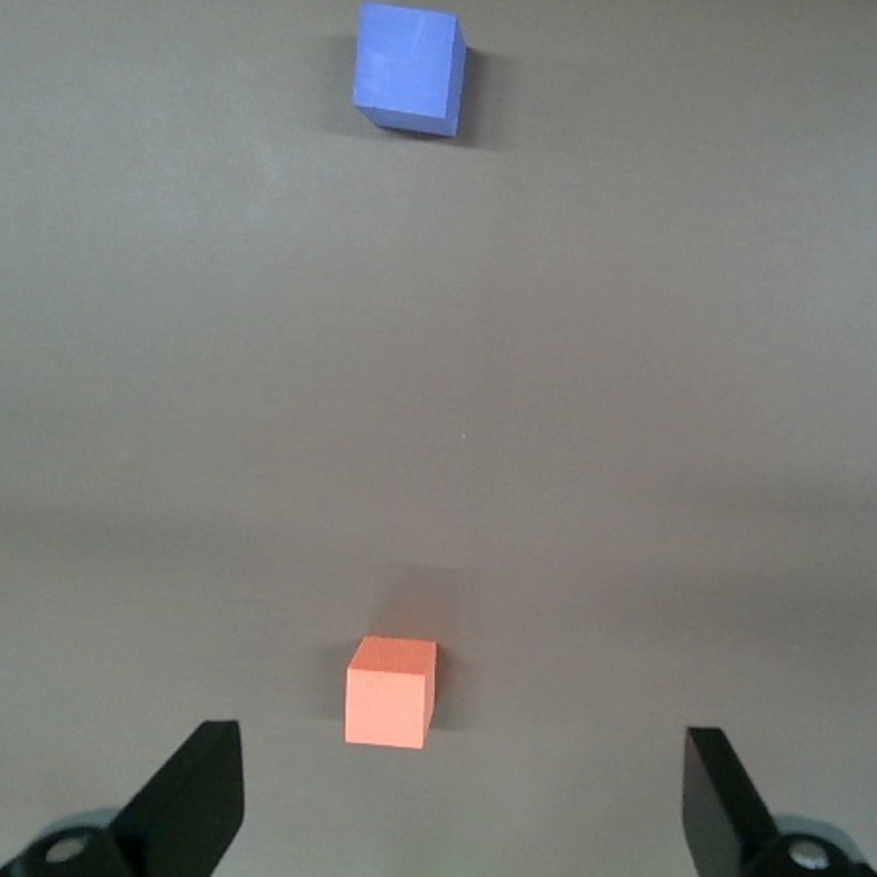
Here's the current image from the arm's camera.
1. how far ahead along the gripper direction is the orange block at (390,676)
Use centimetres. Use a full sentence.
The gripper's remaining advance to be level with the orange block at (390,676) is 39 centimetres.
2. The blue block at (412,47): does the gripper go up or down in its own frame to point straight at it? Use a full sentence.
To aim directly at the blue block at (412,47), the end effector must shift, in its own frame, up.
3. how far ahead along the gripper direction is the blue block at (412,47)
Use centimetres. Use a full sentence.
The gripper's remaining advance to be level with the blue block at (412,47) is 33 centimetres.
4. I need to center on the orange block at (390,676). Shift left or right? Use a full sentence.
Measured against the claw, the orange block at (390,676) lies left.
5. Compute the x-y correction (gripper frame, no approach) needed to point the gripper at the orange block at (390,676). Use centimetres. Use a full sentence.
To center the orange block at (390,676) on the tool axis, the gripper moves 8 centimetres left and 15 centimetres down.
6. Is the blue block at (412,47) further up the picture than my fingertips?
Yes.
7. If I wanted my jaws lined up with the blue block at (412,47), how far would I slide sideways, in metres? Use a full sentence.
Seen from the wrist camera, the blue block at (412,47) is offset from the fingertips by 0.05 metres left.
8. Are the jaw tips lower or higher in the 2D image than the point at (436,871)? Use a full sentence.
In the 2D image, the jaw tips appear higher than the point at (436,871).
